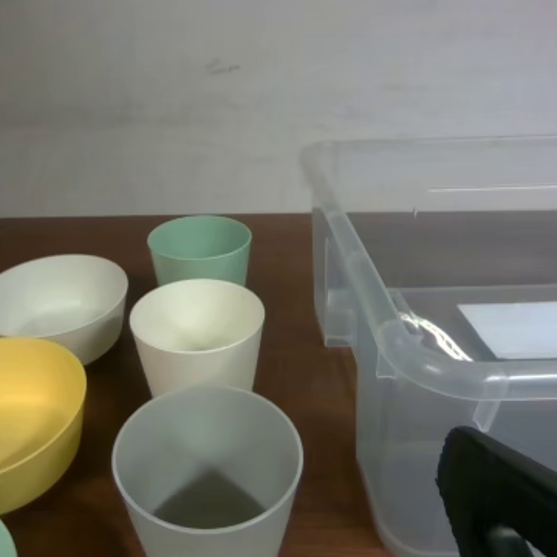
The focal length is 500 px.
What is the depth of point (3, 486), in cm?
25.1
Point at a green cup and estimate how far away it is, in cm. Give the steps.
Position in the image: (198, 245)
Edge pixels: (150, 250), (249, 250)
Size in pixels = 249 - 150 = 99 px
Real size ≈ 7.6 cm
Depth = focal length * real size / size in pixels = 500 * 7.6 / 99 = 38.4 cm
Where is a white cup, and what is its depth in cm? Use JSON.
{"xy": [195, 319], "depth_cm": 33.1}
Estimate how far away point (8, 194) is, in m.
0.644
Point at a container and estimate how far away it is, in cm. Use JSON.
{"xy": [525, 223], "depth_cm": 41.1}
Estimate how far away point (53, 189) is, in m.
0.636
